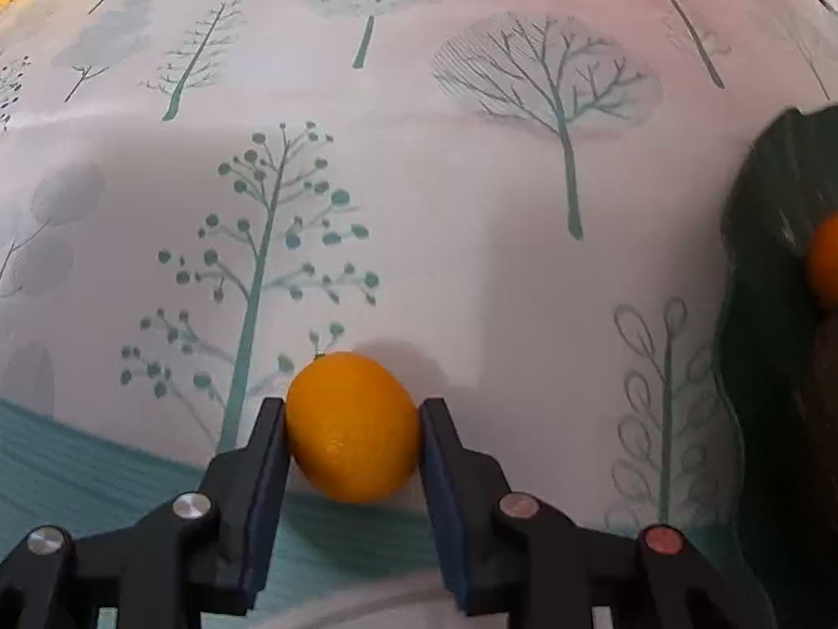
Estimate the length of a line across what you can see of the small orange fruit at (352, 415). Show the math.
True size ≈ 3.7 cm
Edges: (347, 351), (360, 503)
Apparent size = sqrt((360 - 347)^2 + (503 - 351)^2) = 153 px
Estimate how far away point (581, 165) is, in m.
0.158
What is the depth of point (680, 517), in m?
0.106
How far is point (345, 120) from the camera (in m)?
0.181
